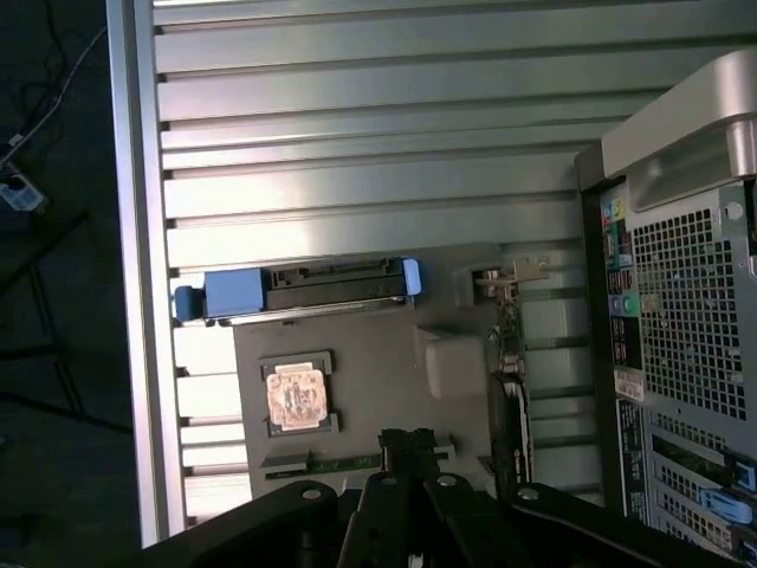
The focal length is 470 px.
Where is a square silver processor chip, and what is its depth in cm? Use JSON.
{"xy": [298, 405], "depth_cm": 34.9}
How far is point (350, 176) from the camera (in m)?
0.374
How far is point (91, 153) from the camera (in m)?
1.196
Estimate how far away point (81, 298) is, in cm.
118.2
